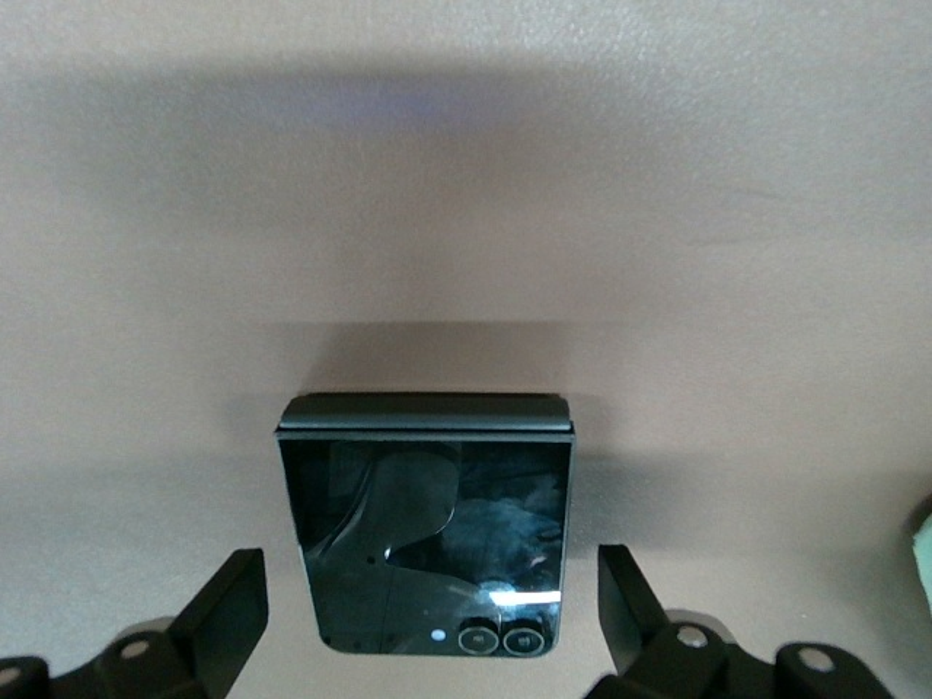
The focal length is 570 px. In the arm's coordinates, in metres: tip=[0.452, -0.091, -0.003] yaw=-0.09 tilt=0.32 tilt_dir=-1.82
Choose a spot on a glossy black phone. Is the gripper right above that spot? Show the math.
Glossy black phone: at (423, 524)
Spot straight below the gripper: (432, 556)
Gap right in the picture ≈ 0.000 m
Gap up in the picture ≈ 0.021 m
Picture right, in the arm's axes = (cos(yaw), sin(yaw)) = (cos(-0.09), sin(-0.09)) = (0.996, -0.090)
Picture up, in the arm's axes = (-sin(yaw), cos(yaw)) = (0.090, 0.996)
Move = gap right × picture right + gap up × picture up = 0.000 × (0.996, -0.090) + 0.021 × (0.090, 0.996) = (0.002, 0.021) m
Target = tip + move = (0.452, -0.091) + (0.002, 0.021) = (0.454, -0.070) m
Length of the move = √(0.002² + 0.021²) = 0.021 m
Lined up (within 0.02 m)? 0.021 ≥ 0.02, so no
